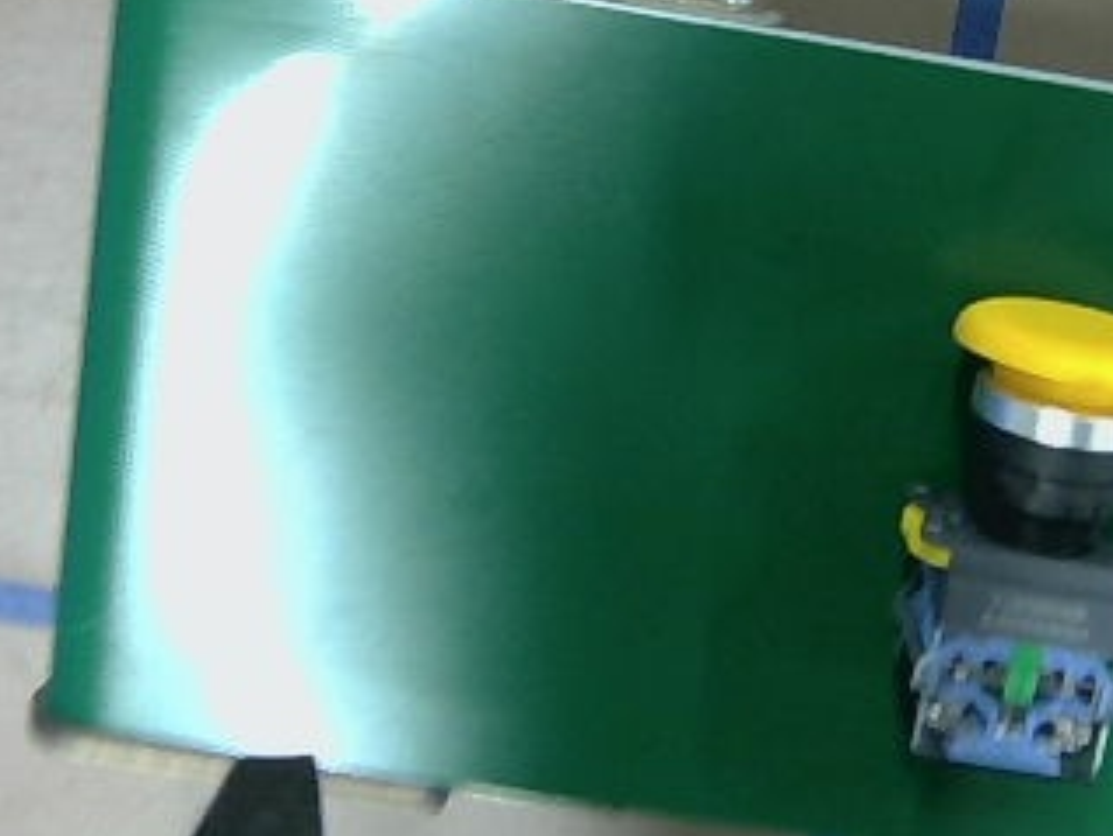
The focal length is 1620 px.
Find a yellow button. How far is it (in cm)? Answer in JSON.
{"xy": [1058, 355], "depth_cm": 28.3}
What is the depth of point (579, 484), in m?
0.298
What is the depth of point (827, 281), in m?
0.292
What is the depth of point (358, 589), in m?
0.299
